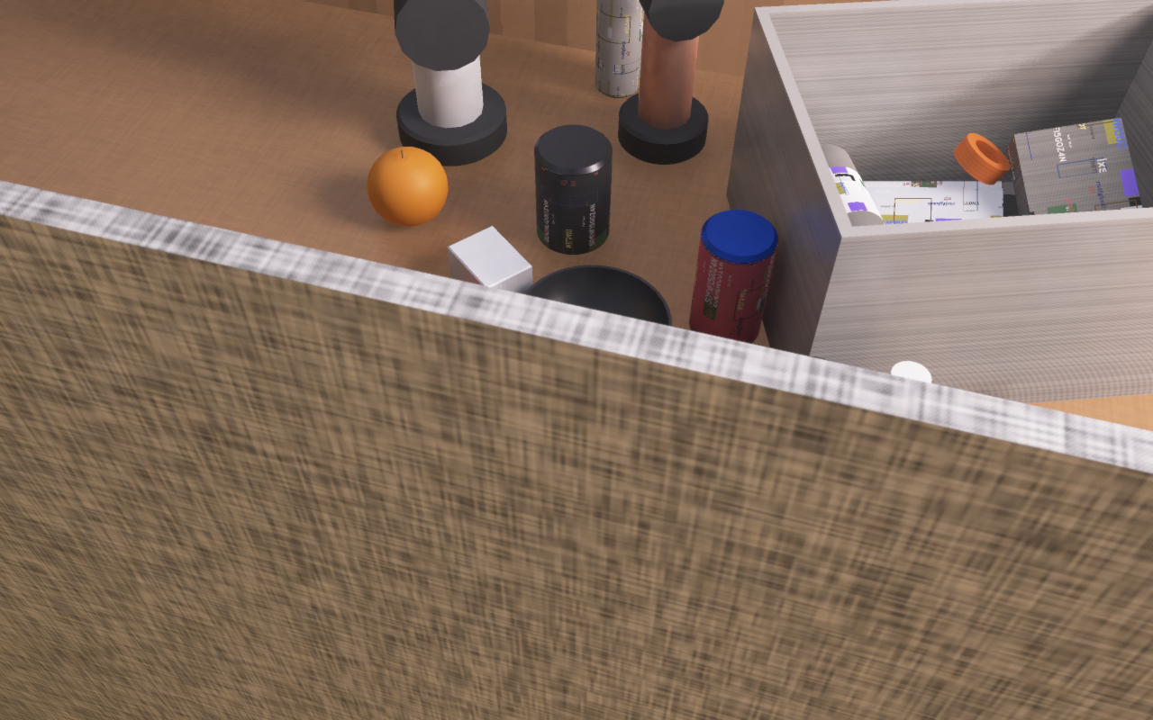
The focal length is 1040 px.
Q: I need the actual distance from the surface at (762, 148) to the block at (489, 262), not the on-screen one. I need it in millimeters. Answer in JSON.
A: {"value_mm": 270}
Q: Distance between the can at (732, 274) and the surface at (952, 178) please
I need it in millimeters. Answer in JSON.
A: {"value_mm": 366}
Q: For this image, is the camera closer to the surface at (846, 486) or not, when compared with the can at (732, 274)? Answer in JSON.
A: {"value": true}
Q: Tell me how far into the scene the surface at (762, 148) sits, measured from the camera. I need it in millimeters. Answer in JSON.
A: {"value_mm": 940}
Q: Determine whether the block at (489, 262) is located at a distance greater than 500 millimetres from the camera. Answer in JSON.
A: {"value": true}
Q: Guess how far the surface at (952, 178) is from the lens. I need it in millimeters. Answer in JSON.
A: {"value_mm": 1101}
Q: Quick one: depth of the surface at (385, 198) in millimeters? Answer in JSON.
A: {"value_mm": 1017}
